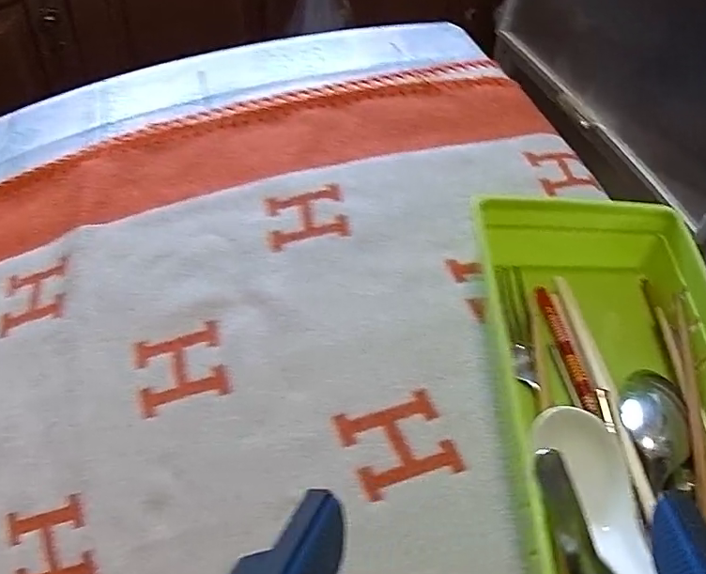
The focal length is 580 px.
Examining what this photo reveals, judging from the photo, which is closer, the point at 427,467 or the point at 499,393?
the point at 427,467

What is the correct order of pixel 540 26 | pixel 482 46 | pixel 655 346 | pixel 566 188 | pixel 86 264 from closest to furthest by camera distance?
pixel 655 346 < pixel 86 264 < pixel 566 188 < pixel 540 26 < pixel 482 46

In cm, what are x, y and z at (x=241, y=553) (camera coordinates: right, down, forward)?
(-5.1, 10.7, 22.0)

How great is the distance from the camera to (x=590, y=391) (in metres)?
0.253

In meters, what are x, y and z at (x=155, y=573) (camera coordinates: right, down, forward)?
(-0.090, 0.115, 0.213)

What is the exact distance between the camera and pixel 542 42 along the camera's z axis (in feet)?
2.809

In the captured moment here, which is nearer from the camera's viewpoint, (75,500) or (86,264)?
(75,500)

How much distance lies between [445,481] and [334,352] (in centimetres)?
8.3

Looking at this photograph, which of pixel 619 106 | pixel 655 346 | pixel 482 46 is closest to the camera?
pixel 655 346

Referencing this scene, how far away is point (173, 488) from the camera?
238mm

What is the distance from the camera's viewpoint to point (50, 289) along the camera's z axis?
12.25 inches

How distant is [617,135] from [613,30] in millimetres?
156

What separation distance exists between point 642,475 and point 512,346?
0.090m

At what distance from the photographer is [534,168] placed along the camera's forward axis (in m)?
0.366

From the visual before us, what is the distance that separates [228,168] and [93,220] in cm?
9.4

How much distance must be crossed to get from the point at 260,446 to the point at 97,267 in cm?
15.5

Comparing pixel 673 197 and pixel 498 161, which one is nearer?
pixel 498 161

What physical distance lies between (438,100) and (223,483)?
309 millimetres

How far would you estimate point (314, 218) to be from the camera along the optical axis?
33.7 cm

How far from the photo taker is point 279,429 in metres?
0.255

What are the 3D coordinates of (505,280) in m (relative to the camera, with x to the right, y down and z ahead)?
(0.081, -0.004, 0.300)

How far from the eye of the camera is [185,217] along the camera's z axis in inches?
13.43

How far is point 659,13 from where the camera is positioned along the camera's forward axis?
60.1cm
